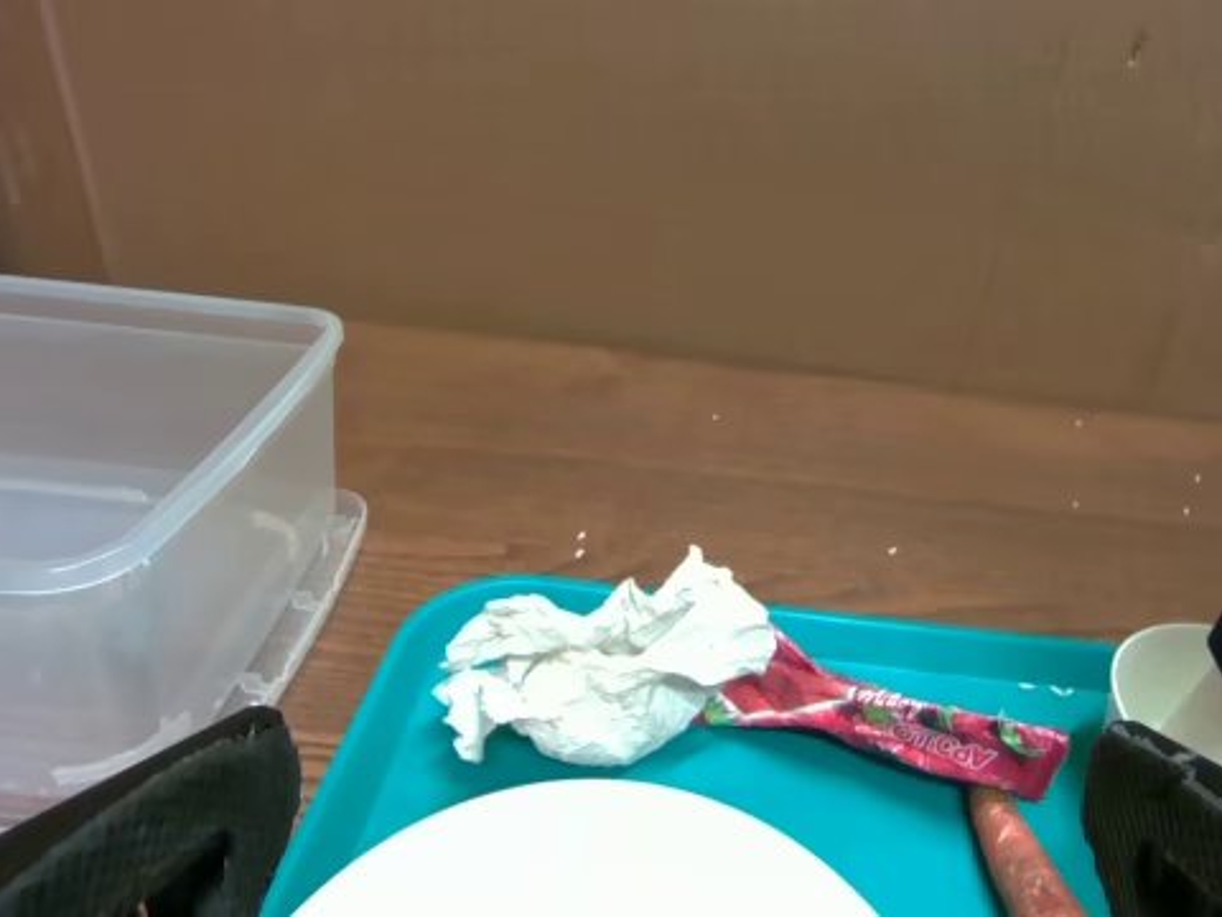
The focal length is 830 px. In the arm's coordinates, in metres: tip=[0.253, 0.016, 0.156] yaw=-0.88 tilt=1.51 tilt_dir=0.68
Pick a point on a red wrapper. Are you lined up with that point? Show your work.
Red wrapper: pixel (966, 747)
Going straight down, the gripper lands: below the picture
Offset right in the picture ≈ 0.113 m
Offset up in the picture ≈ 0.132 m
Picture right, in the arm's axes = (cos(yaw), sin(yaw)) = (cos(-0.88), sin(-0.88)) = (0.637, -0.771)
Picture up, in the arm's axes = (-sin(yaw), cos(yaw)) = (0.771, 0.637)
Move = offset right × picture right + offset up × picture up = 0.113 × (0.637, -0.771) + 0.132 × (0.771, 0.637) = (0.174, -0.003) m
New position = tip + move = (0.253, 0.016) + (0.174, -0.003) = (0.427, 0.013) m
Length of the move = √(0.174² + (-0.003)²) = 0.174 m
Lined up (within 0.02 m)? 0.174 ≥ 0.02, so no
